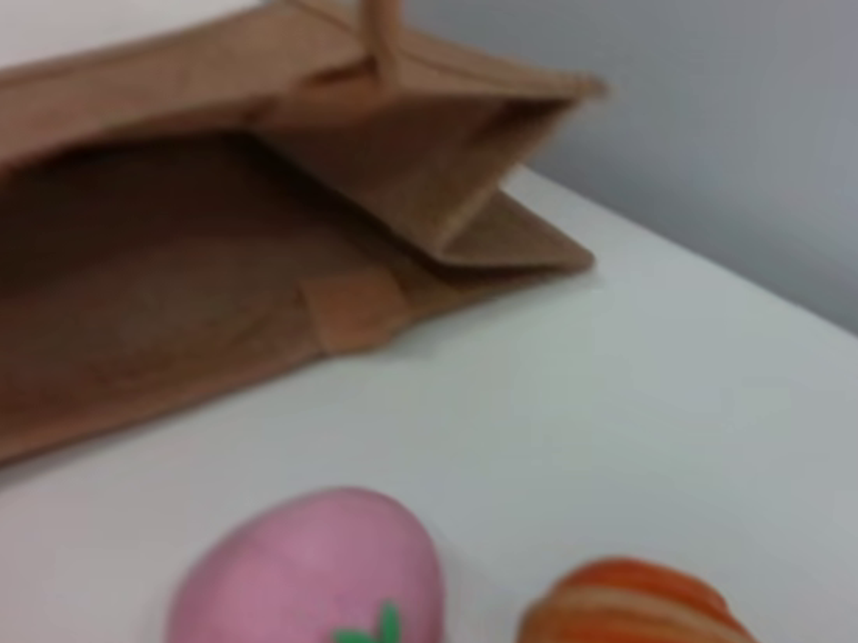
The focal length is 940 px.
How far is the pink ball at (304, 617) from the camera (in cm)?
21.0
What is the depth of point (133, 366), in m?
0.31
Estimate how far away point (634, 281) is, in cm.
38.0
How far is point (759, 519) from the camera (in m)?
0.29
